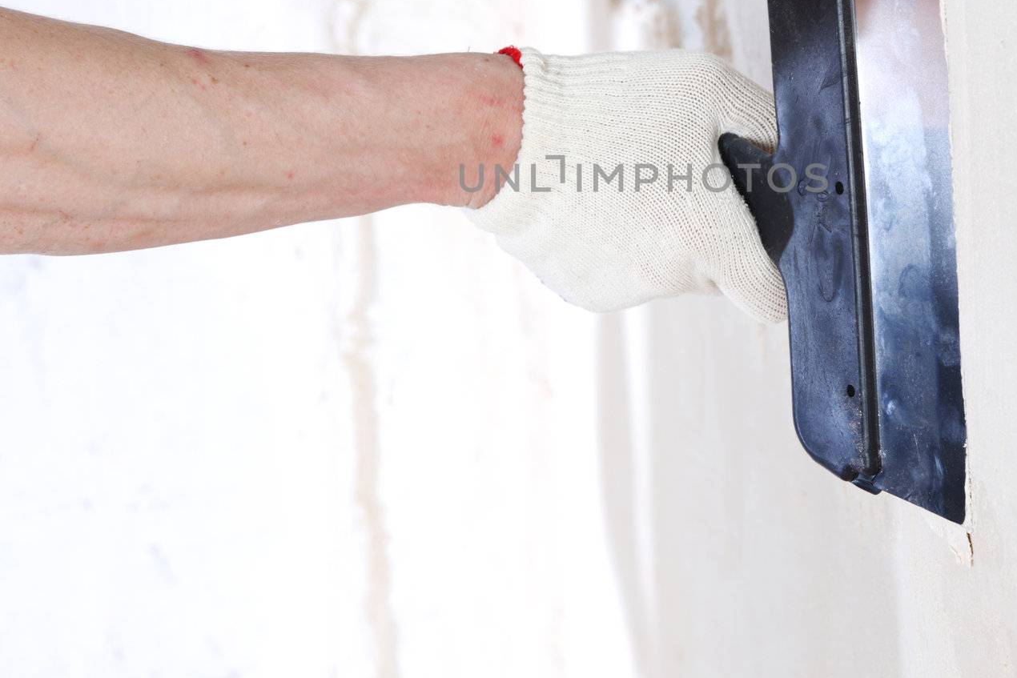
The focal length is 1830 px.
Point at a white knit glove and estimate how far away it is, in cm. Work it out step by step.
Pixel: (651, 186)
Opposite edges: (525, 94), (785, 297)
Apparent size = √((785 − 525)² + (297 − 94)²) = 330 px
True size ≈ 13.4 cm
Depth = focal length × true size / apparent size = 1830 × 13.4 / 330 = 74.3 cm
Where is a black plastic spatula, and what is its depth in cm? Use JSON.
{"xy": [864, 188], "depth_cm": 67.6}
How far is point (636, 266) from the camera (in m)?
0.763
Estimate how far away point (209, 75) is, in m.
0.693
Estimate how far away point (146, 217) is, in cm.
69.8
